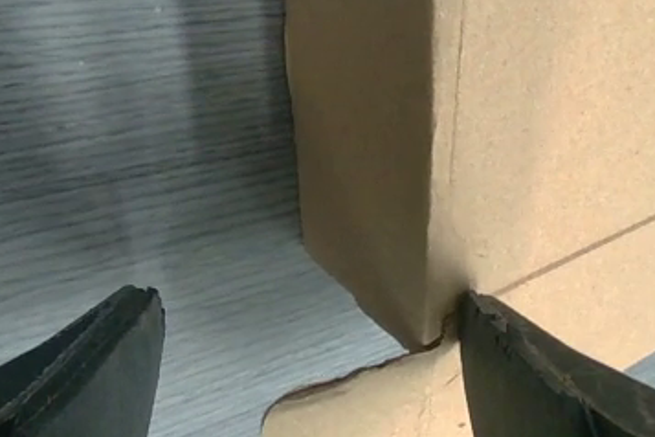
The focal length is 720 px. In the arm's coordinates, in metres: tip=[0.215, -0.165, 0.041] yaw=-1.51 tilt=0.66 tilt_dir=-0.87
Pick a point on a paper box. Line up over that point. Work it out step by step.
Paper box: at (593, 48)
Spot straight below the gripper: (240, 240)
Gap right in the image ~ 0.049 m
Gap up in the image ~ 0.052 m
Image right, in the arm's axes = (cos(yaw), sin(yaw)) = (cos(-1.51), sin(-1.51)) = (0.061, -0.998)
Image up, in the arm's axes = (-sin(yaw), cos(yaw)) = (0.998, 0.061)
Move = gap right * image right + gap up * image up = 0.049 * (0.061, -0.998) + 0.052 * (0.998, 0.061) = (0.055, -0.046) m
New position = tip + move = (0.215, -0.165) + (0.055, -0.046) = (0.270, -0.211) m
Length of the move = sqrt(0.055**2 + (-0.046)**2) = 0.072 m
Lined up already (within 0.02 m)? 0.072 >= 0.02, so no
